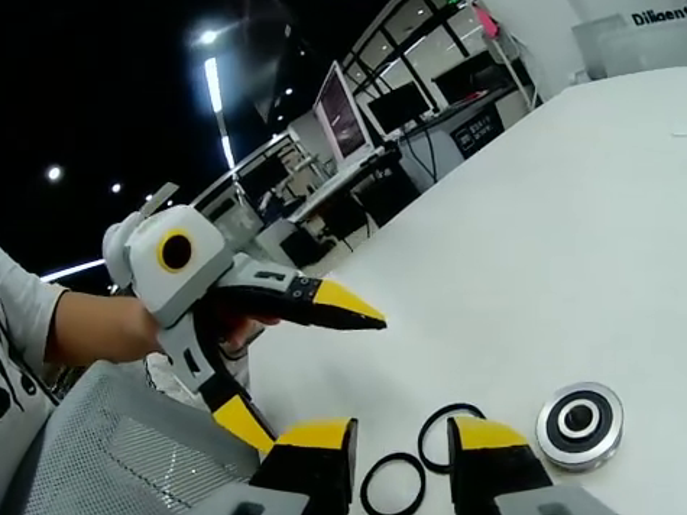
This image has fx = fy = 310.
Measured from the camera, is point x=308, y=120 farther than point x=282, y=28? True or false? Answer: True.
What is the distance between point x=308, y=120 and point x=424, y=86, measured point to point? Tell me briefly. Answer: That's roughly 228cm.
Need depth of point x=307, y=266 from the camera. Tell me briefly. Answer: It's about 371cm away.
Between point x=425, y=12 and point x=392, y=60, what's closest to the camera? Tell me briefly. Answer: I'd say point x=425, y=12.
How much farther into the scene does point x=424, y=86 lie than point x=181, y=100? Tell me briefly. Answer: Something like 59cm.
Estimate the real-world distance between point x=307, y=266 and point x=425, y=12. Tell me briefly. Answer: Somewhere around 348cm.
